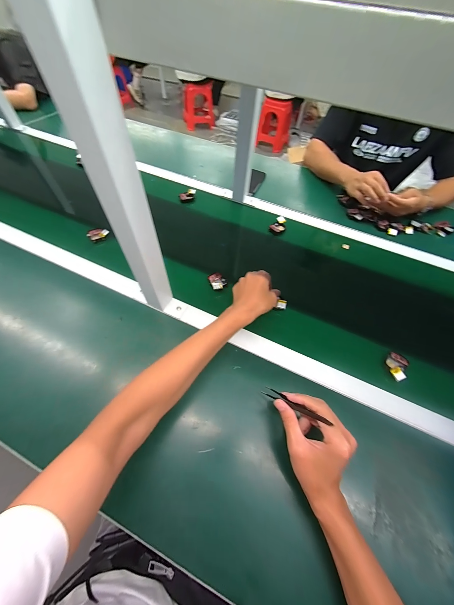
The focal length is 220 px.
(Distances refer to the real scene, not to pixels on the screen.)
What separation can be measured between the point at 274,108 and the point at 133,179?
107.74 inches

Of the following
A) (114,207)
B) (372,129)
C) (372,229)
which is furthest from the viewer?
(372,129)

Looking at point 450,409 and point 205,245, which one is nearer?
point 450,409

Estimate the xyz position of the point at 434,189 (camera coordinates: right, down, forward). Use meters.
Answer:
(0.709, -0.388, 0.755)

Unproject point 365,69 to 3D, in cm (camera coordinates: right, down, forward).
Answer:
(12.9, -21.6, 20.5)

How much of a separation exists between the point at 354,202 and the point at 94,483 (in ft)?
2.86

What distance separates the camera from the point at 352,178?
26.61 inches

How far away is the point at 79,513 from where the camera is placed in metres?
0.19

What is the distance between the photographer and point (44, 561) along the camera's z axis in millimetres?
156

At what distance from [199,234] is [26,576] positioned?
75.0cm

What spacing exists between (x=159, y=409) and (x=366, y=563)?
29.7cm

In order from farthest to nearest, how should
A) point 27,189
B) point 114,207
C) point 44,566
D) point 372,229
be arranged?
1. point 27,189
2. point 372,229
3. point 114,207
4. point 44,566

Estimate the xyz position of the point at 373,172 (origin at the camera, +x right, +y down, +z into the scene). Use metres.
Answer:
(0.419, -0.372, 0.630)

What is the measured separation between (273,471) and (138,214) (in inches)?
17.15

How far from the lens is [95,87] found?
0.18 meters

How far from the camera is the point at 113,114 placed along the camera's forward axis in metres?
0.21

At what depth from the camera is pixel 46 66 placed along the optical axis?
0.17m

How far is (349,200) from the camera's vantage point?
0.72 meters

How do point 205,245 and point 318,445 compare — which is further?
point 205,245

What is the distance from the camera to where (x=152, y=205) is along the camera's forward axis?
0.65 m

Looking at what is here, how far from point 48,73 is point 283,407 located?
0.42 m

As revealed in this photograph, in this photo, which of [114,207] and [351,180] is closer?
[114,207]

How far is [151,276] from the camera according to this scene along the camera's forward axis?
380 millimetres
